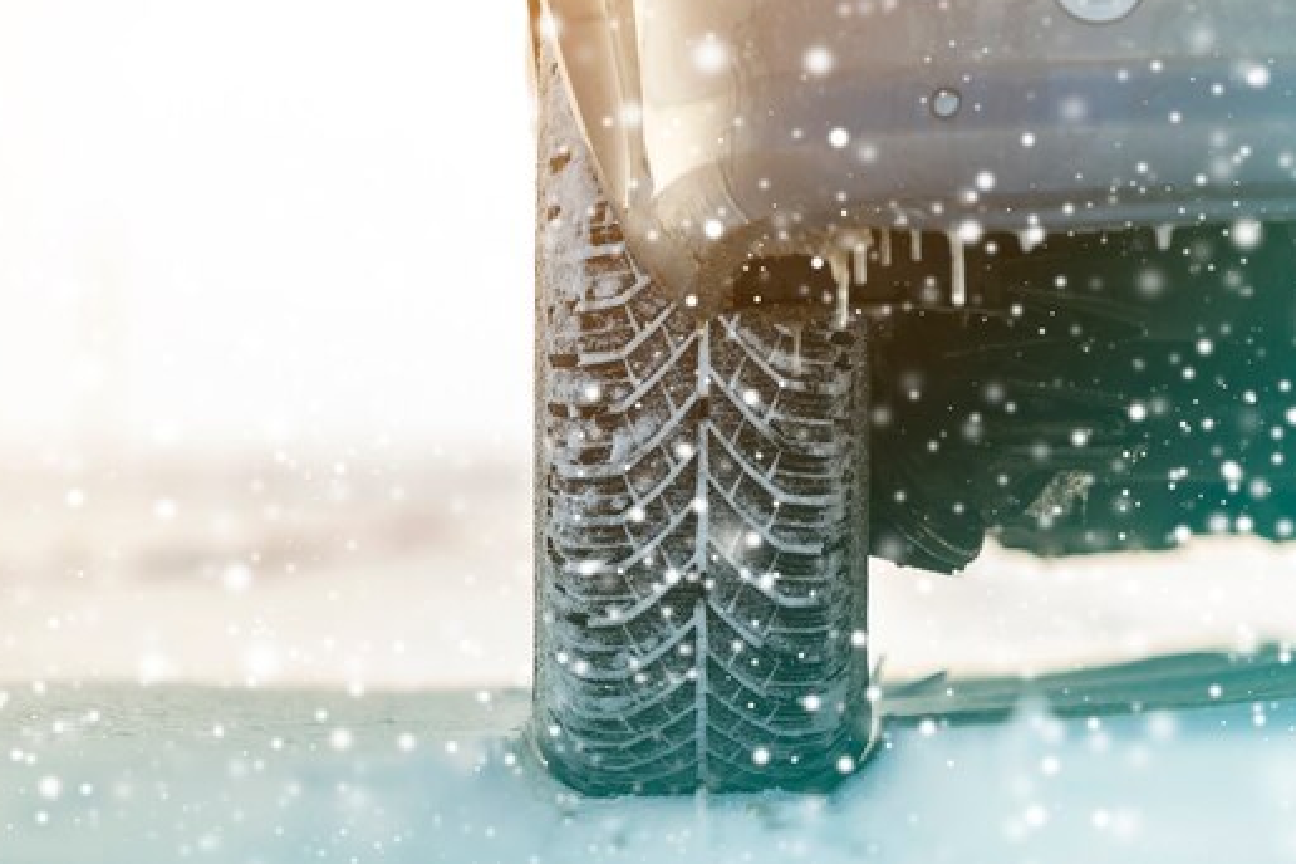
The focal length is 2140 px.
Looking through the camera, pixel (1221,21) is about 1.078 m away.
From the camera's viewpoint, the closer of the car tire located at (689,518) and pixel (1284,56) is pixel (1284,56).
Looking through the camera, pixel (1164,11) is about 1.078 m away.
